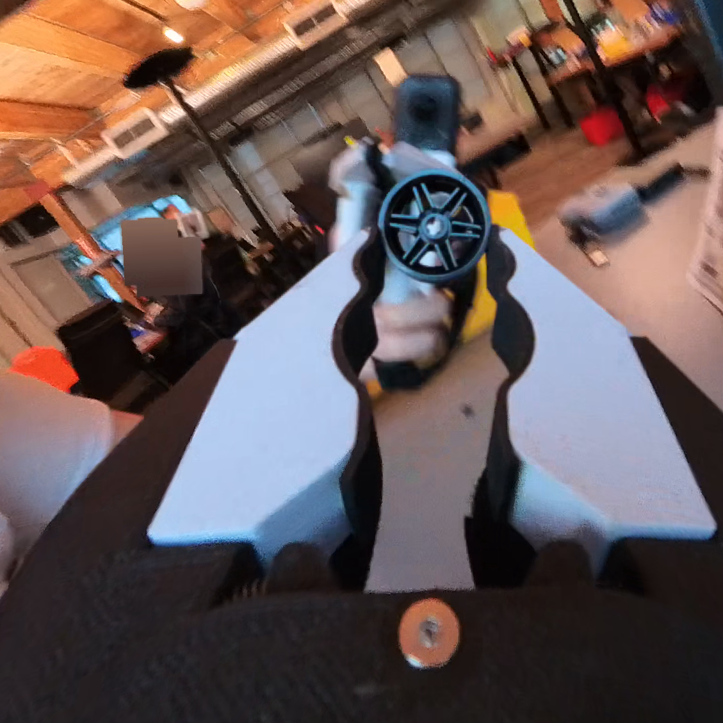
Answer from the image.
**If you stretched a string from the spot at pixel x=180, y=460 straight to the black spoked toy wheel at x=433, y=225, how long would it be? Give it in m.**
0.086m

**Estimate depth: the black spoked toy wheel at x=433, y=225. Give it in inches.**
5.3in

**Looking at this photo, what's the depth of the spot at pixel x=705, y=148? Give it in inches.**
22.2in

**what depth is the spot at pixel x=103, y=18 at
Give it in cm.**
490.0cm

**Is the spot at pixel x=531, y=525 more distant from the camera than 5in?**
nope

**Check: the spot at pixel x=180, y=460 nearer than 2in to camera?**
nope

